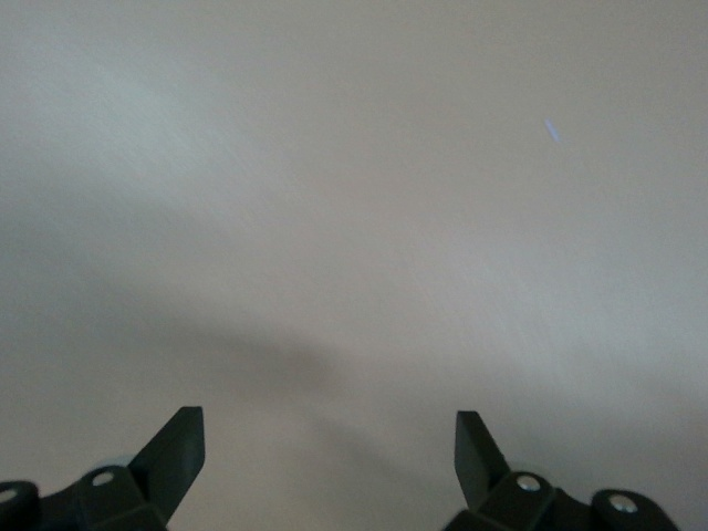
[request] How far does the spot at pixel (309, 376) lie from the point of view of this shot in cm? Format: JSON
[reply] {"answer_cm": 24.1}
[request] What is the true 3D distance from the spot at pixel (309, 376) to the spot at pixel (437, 412) in cm? Format: JSON
[reply] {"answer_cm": 7.7}
[request] Tell me if the spot at pixel (407, 149) is nearer to the camera than 50 cm. Format: JSON
[reply] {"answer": true}
[request] Tell me the distance from the camera to the spot at pixel (437, 412). I need it in cm. Format: JSON
[reply] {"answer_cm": 24.6}
[request] distance camera the spot at pixel (679, 66)
I need it in cm. Format: JSON
[reply] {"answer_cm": 25.5}
[request] What is the true 3D distance from the spot at pixel (547, 54) to the spot at pixel (129, 242) in cm? Format: JSON
[reply] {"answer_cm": 26.1}
[request] Say the depth of the spot at pixel (129, 242). I need it in cm. Format: JSON
[reply] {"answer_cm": 23.4}
